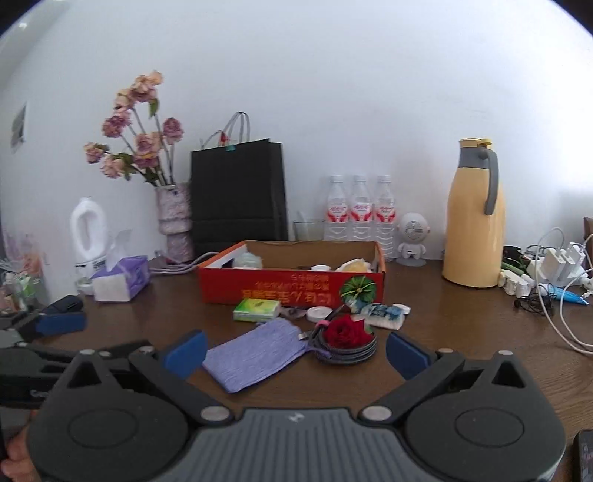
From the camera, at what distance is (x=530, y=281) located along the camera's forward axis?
43.3cm

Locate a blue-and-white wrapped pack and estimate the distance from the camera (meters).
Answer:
(384, 315), 0.391 meters

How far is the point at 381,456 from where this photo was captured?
42 mm

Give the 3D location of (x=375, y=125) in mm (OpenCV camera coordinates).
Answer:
(210, -379, 651)

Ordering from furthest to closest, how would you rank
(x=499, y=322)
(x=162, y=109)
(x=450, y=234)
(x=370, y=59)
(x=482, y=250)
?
(x=162, y=109), (x=370, y=59), (x=450, y=234), (x=482, y=250), (x=499, y=322)

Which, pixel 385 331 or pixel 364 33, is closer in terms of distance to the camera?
pixel 385 331

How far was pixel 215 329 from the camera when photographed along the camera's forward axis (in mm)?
407

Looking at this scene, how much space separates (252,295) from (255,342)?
13.4 centimetres

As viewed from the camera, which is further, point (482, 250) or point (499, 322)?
point (482, 250)

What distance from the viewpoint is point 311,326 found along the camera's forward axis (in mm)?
406

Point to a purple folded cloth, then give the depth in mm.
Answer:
[256,354], 328 mm

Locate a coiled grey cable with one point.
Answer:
(348,352)

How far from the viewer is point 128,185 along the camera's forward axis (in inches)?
34.61

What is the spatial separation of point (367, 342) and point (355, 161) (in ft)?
1.749

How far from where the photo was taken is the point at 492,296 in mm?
450

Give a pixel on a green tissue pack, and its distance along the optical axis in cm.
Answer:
(257, 309), 42.5 cm

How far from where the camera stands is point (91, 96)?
2.655ft

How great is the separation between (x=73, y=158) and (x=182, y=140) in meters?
0.727

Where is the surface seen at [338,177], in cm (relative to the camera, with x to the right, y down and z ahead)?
(10.6, -23.3, 68.4)

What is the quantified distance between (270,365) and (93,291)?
0.462 metres

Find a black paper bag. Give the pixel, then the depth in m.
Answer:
(237, 192), 0.681 m

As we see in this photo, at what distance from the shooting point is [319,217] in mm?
764

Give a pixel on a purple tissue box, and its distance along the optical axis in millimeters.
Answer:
[122,278], 490 millimeters
